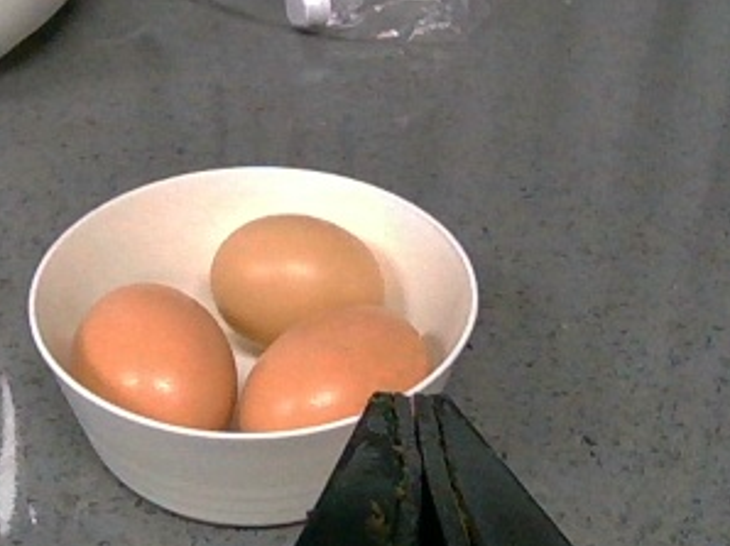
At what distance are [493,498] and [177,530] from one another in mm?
184

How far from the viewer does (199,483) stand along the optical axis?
0.759 feet

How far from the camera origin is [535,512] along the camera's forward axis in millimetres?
82

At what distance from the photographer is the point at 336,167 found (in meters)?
0.409

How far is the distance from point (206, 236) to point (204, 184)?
0.053 ft

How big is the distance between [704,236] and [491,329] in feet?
0.350

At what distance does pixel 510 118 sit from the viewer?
0.453 metres

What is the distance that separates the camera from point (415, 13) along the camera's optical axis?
1.712 ft

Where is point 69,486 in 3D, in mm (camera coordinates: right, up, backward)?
(-79, -57, -261)

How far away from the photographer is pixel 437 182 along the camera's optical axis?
0.402 metres

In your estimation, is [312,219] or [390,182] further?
[390,182]

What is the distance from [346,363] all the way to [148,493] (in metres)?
0.060

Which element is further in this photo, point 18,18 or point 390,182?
point 18,18

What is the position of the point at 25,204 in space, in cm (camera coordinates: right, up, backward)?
(-13.3, 2.7, -37.4)

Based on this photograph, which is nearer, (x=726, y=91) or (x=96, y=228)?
(x=96, y=228)

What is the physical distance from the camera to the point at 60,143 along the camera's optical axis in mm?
416

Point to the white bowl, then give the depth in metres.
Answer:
(182, 463), 0.225 metres

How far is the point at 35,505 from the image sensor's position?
25.5 centimetres
